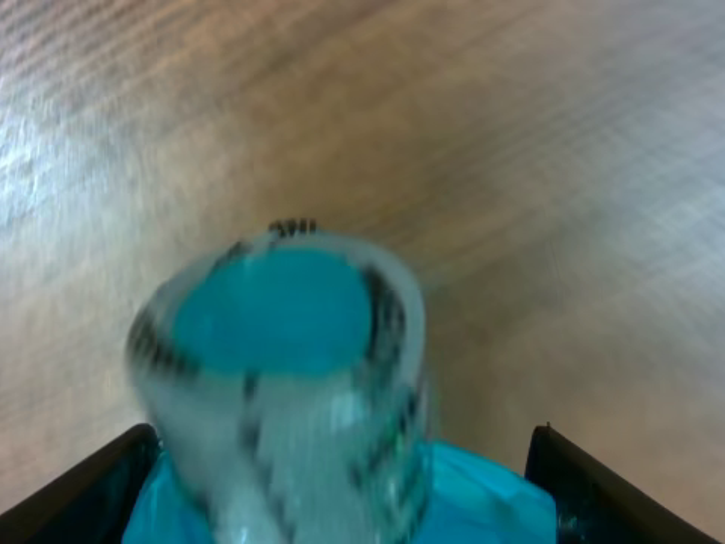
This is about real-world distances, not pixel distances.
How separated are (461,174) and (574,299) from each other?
4.2cm

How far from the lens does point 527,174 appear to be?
0.327 feet

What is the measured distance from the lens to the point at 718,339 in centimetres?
12.4

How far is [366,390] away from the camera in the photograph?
0.084 m

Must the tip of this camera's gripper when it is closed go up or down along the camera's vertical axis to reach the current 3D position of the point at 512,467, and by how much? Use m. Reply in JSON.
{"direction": "down", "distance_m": 0.021}

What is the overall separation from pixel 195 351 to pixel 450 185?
5.8cm

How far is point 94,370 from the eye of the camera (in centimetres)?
11.3

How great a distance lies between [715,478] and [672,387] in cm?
4.4

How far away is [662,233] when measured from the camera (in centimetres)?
10.8

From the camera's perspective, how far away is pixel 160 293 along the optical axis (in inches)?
4.03

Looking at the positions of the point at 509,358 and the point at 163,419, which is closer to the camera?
the point at 163,419

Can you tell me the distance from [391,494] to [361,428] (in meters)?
0.013

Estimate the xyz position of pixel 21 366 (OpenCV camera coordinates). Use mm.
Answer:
(-80, 22, 111)

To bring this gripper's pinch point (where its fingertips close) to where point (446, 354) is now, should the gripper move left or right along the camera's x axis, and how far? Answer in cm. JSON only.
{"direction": "right", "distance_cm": 2.4}

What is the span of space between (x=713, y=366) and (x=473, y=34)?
10.5 centimetres

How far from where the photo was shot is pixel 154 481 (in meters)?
0.083

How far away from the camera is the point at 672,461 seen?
144mm

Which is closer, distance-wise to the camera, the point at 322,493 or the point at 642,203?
the point at 322,493

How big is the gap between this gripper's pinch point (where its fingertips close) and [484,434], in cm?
5.3

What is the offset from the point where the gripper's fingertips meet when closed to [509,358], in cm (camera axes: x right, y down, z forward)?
(3.9, -1.3, 2.6)

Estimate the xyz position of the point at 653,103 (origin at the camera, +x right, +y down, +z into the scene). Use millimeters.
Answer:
(56, -32, 95)

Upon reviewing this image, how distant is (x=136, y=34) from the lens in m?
0.082

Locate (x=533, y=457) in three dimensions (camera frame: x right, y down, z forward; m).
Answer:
(0.032, 0.035, 0.093)

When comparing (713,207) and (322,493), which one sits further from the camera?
(713,207)

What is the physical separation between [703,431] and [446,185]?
0.108 metres
